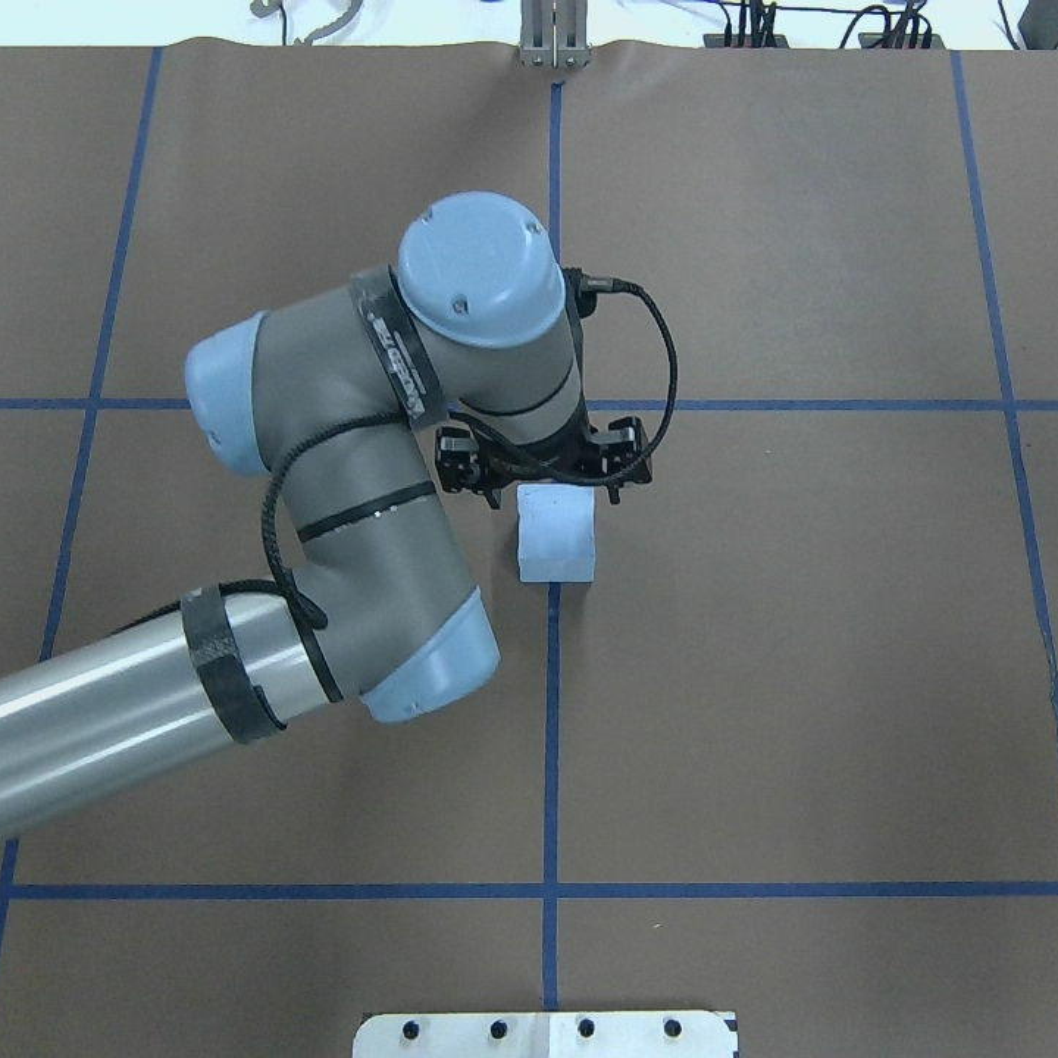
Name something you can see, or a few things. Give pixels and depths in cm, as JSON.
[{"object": "aluminium frame post", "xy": [553, 33], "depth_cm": 99.2}]
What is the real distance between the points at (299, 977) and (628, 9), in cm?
107.1
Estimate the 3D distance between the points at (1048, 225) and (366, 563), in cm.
78.4
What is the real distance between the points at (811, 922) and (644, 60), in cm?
81.3
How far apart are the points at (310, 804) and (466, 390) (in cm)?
39.9
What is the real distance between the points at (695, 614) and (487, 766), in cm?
20.4
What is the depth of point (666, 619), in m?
0.831
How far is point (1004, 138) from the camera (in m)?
1.012
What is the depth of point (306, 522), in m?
0.516
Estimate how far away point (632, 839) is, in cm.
77.0
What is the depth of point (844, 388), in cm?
90.6
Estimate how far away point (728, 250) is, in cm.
96.0
